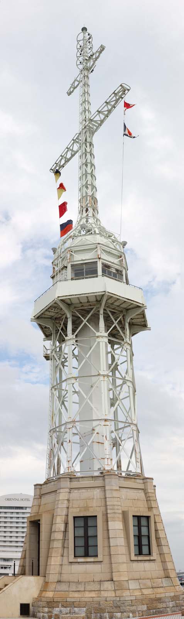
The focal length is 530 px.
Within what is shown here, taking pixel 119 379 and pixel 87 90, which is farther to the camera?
pixel 87 90

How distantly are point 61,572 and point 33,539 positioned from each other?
5.78m

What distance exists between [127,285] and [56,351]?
24.8 ft

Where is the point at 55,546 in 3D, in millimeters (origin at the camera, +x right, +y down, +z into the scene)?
(-2144, 13845, 31094)

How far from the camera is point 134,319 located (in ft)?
143

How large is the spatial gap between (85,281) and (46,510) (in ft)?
51.6

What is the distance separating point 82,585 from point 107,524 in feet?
11.3

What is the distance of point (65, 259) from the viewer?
1688 inches

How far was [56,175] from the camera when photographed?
51.0 meters

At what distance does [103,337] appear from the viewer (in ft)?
126

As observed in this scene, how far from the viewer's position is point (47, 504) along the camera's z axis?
34.8 metres

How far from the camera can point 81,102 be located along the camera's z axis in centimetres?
5384

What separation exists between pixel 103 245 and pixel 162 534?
21647 mm

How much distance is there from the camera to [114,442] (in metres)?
41.5

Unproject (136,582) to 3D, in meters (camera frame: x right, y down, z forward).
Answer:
(2.54, 15.40, 30.12)

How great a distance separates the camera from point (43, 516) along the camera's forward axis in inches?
1305

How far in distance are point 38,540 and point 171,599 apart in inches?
395

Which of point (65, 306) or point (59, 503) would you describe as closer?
point (59, 503)

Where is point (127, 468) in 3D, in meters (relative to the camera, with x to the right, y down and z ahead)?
(2.40, 10.84, 36.28)

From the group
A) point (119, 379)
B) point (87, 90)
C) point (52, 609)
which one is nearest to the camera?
point (52, 609)

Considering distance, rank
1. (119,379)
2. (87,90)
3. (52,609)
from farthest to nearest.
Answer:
(87,90) > (119,379) > (52,609)

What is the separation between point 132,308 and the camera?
4106 centimetres
